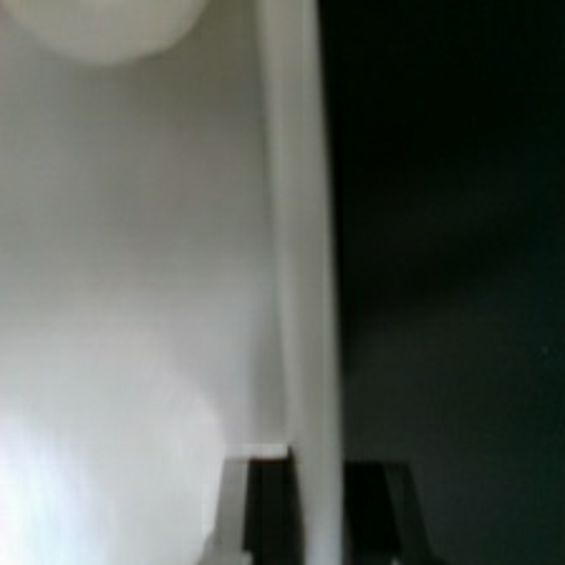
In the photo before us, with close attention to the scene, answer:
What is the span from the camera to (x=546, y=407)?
0.404 ft

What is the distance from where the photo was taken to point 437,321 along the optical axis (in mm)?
115

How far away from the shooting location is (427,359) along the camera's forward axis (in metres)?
0.117

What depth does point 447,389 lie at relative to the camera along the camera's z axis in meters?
0.119

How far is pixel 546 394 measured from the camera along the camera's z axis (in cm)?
12.2

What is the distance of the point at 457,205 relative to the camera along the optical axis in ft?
0.359
